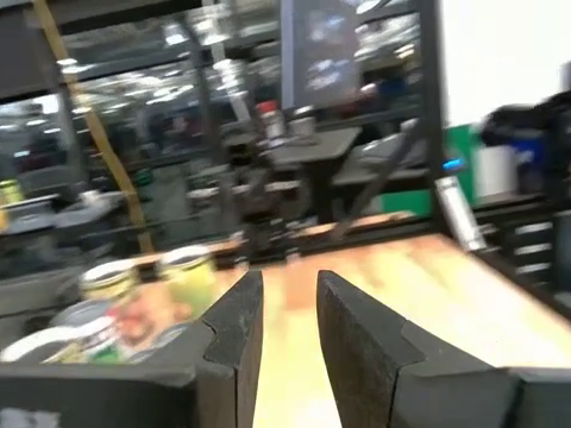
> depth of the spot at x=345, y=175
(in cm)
Roughly 116.0cm
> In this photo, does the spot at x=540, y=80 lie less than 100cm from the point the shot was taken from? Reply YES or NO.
NO
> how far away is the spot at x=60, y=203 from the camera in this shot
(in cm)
Roughly 197.3cm
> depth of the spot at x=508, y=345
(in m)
Roughly 0.456m
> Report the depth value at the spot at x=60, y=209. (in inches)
Roughly 76.5in
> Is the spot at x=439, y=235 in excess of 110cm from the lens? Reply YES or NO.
NO
